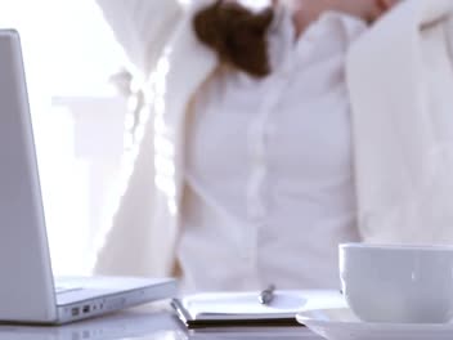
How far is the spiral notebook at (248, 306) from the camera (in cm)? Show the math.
Endpoints: (173, 308), (345, 305)
Physical size ≈ 15.8 cm
Size in the image = √((345 − 173)² + (308 − 305)²) = 172 px
Focal length ≈ 1580 px
Distance from the camera = focal length × physical size ÷ size in the image = 1580 × 15.8 ÷ 172 = 145.1 cm
